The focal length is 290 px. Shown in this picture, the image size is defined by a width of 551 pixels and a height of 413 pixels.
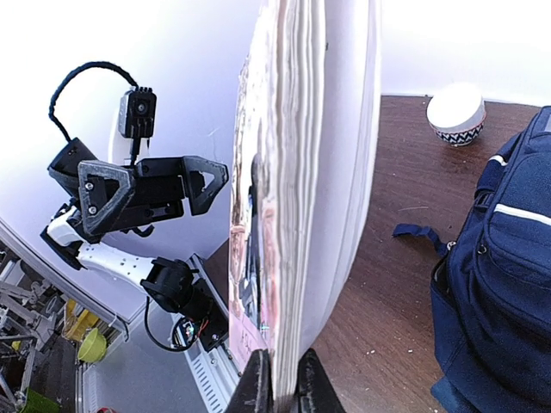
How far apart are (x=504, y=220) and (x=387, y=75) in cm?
69.0

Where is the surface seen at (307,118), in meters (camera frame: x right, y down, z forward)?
(0.006, -0.020, 0.064)

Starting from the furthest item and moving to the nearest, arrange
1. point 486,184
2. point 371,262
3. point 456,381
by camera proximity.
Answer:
point 371,262, point 486,184, point 456,381

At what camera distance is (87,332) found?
738mm

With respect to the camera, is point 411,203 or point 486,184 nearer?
point 486,184

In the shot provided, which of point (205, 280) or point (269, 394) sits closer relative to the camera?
point (269, 394)

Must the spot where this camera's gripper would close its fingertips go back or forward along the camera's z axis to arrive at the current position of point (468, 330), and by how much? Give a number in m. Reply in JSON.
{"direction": "forward", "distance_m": 0.109}

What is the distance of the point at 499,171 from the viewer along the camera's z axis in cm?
32.9

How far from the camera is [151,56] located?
556 millimetres

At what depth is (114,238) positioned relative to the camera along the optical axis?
0.631 metres

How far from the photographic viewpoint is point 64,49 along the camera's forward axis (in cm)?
44.8

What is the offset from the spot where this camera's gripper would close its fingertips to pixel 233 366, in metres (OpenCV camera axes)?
(-0.078, 0.213, 0.337)

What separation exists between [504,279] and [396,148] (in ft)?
1.507

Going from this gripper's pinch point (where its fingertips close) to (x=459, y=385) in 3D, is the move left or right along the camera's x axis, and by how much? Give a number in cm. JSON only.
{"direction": "right", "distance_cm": 16.2}

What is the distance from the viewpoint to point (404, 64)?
0.681 metres

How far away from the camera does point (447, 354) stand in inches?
8.79

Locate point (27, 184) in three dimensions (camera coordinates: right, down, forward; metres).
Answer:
(-0.567, -0.045, 0.486)

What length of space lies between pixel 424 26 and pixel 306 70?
69.9cm

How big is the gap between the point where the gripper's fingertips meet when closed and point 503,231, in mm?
220

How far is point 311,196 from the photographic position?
0.066 metres

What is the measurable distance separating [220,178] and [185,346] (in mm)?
409

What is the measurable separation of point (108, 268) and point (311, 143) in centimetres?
56.3

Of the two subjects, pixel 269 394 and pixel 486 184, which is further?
pixel 486 184

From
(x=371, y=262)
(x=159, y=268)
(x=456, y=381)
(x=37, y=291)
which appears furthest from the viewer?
(x=37, y=291)

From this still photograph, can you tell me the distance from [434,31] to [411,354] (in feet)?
2.152

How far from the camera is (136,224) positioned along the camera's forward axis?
25.9cm

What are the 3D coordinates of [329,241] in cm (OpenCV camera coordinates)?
(1.2, 0.9, 7.2)
